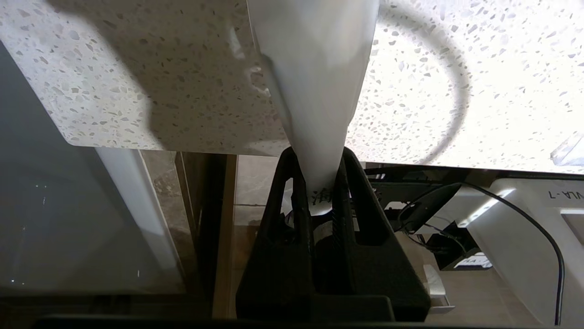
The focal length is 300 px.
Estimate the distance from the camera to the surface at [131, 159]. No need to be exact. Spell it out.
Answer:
twenty-three inches
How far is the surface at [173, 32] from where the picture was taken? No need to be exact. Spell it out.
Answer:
six inches
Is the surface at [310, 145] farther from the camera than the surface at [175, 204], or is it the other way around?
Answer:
the surface at [175, 204]
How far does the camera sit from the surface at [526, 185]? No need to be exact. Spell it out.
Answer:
eighteen inches
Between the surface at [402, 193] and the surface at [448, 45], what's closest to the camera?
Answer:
the surface at [448, 45]
